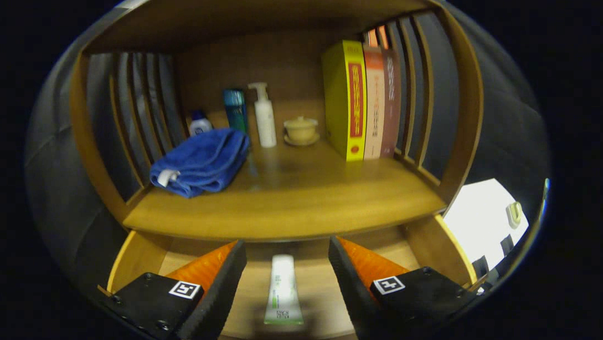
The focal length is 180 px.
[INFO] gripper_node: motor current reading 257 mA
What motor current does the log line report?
257 mA
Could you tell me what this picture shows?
It shows a wooden shelf unit holding books, bottles, a small pot and a blue cloth, with a white tube below between two orange and black gripper fingers.
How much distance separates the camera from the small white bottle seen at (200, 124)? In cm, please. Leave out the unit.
41.8
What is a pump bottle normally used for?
Dispensing liquid such as soap or lotion.
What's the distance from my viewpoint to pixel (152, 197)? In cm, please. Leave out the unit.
25.1
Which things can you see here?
A blue cloth, some bottles, a small lidded pot, thick books, a white tube and a wooden shelf.
